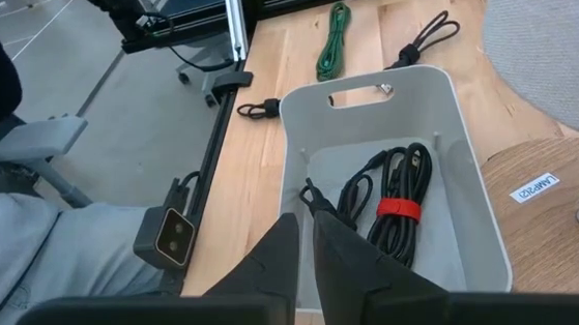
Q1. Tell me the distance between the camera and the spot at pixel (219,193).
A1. 0.37 m.

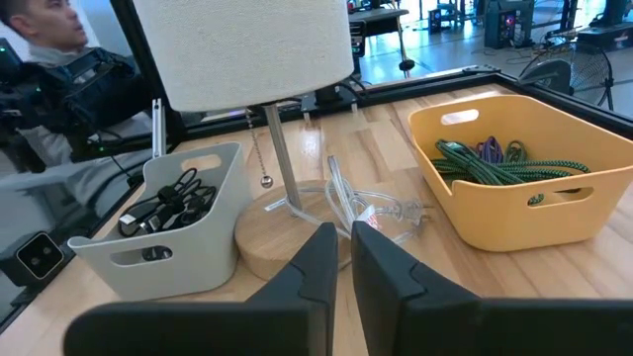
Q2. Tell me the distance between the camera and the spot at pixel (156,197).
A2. 0.38 m.

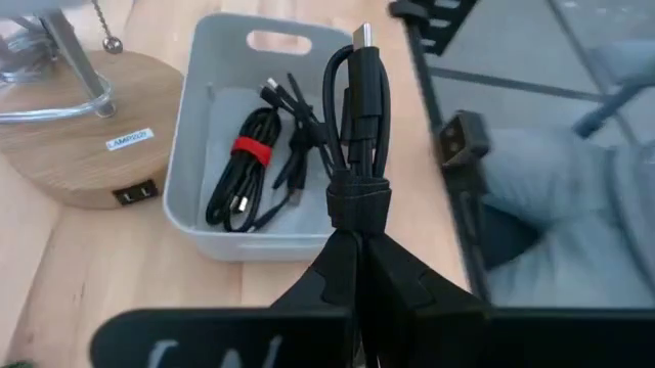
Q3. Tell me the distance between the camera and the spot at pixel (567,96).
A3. 1.75 m.

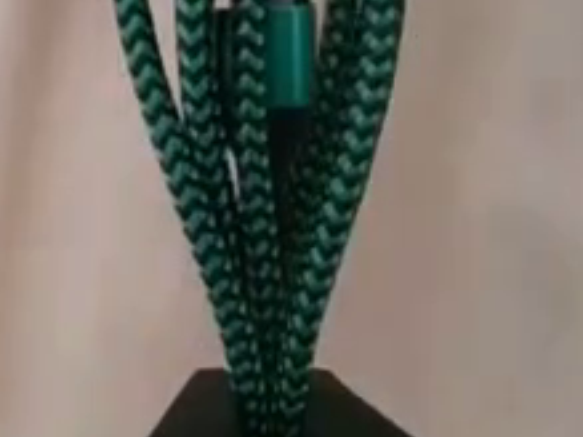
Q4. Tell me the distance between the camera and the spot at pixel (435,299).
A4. 0.20 m.

